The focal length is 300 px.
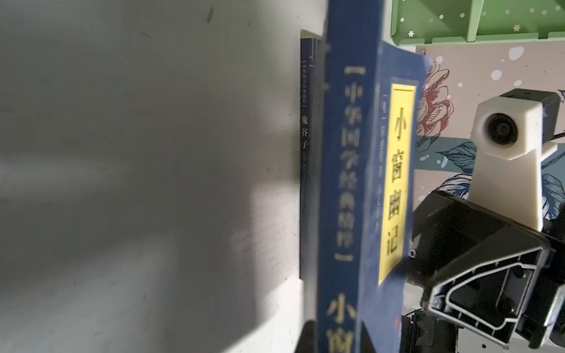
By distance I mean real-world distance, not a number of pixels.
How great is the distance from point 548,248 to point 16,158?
0.768 feet

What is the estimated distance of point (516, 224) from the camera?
16.9 centimetres

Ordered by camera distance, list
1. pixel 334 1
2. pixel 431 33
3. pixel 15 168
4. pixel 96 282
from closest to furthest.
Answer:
1. pixel 334 1
2. pixel 15 168
3. pixel 96 282
4. pixel 431 33

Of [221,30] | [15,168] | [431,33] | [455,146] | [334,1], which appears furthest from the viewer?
[455,146]

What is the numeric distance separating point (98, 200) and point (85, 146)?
0.02 metres

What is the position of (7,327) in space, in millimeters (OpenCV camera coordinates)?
(-74, 39, 98)

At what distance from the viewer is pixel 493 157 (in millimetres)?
186

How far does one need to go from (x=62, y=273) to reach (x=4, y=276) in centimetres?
1.3

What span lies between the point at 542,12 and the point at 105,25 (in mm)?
512

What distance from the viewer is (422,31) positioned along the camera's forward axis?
43.5 cm

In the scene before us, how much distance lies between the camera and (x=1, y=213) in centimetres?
9.2

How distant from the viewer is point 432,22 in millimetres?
425

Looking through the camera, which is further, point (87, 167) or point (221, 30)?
point (221, 30)

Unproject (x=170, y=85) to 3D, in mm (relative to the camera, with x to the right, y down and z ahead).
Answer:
(-43, -35, 128)

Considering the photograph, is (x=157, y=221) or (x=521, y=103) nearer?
(x=157, y=221)

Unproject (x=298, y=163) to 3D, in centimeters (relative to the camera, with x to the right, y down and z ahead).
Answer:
(1.4, -1.0, 23.3)

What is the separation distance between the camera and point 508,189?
0.18 m

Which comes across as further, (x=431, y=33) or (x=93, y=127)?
(x=431, y=33)

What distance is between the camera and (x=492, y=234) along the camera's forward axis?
0.17 m

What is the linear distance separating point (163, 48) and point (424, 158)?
2.522 ft

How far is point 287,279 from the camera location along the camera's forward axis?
0.24 m

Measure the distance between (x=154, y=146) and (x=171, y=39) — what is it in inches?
1.58

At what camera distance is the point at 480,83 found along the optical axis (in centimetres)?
67.1
